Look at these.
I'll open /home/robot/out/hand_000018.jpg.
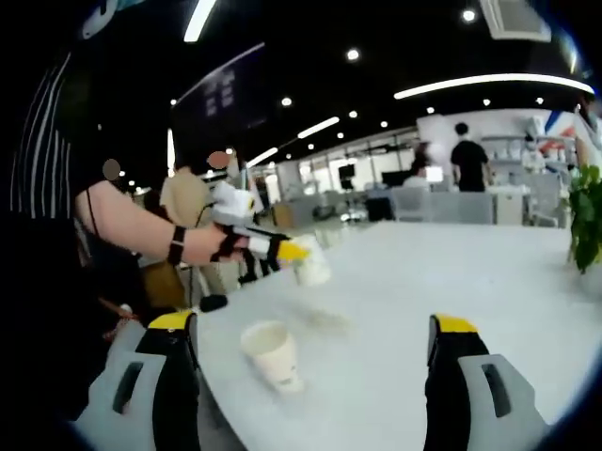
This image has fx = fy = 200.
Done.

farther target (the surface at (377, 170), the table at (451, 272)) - The surface at (377, 170)
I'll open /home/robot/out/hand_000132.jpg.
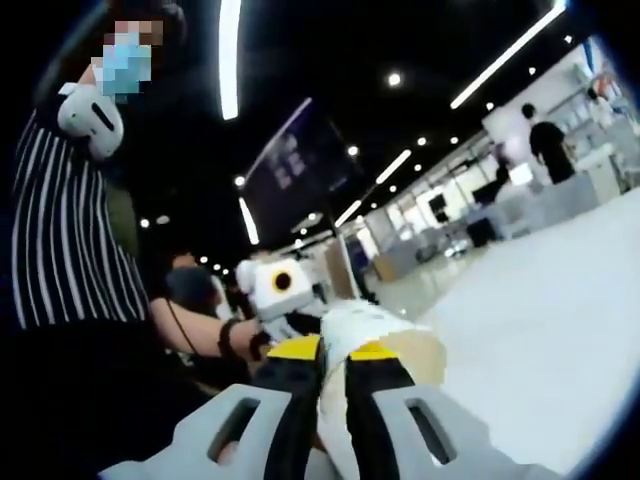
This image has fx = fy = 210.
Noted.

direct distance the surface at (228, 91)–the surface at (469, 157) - 18 ft
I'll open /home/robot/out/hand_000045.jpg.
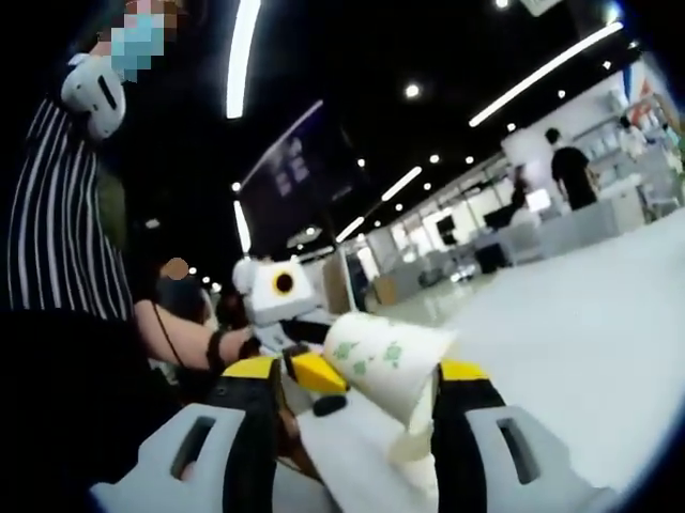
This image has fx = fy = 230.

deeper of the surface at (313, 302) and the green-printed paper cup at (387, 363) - The surface at (313, 302)
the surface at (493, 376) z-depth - 1 ft
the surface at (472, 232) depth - 17 ft
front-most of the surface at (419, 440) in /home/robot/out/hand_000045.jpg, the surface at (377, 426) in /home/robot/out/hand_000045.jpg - The surface at (419, 440) in /home/robot/out/hand_000045.jpg
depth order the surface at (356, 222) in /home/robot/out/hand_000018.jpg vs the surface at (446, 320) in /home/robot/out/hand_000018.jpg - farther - The surface at (356, 222) in /home/robot/out/hand_000018.jpg
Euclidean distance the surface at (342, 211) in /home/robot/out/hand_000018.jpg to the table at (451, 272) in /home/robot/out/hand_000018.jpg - 17 ft
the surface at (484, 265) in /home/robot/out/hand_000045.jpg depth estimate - 13 ft
